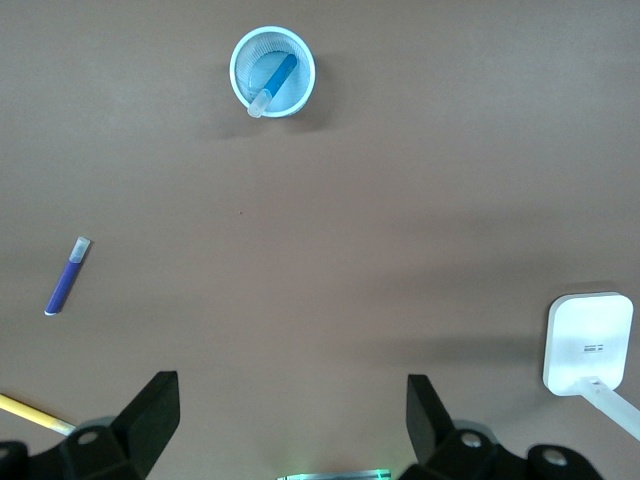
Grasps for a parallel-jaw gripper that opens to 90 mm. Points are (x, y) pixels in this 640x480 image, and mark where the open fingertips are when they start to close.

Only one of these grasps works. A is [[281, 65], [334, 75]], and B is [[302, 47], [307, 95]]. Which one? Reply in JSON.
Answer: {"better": "A", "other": "too_narrow"}

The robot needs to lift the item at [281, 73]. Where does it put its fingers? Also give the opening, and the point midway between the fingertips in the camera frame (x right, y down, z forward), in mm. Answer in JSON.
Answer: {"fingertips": [[264, 77], [269, 124]], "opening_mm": 51, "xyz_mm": [-62, -158, 436]}

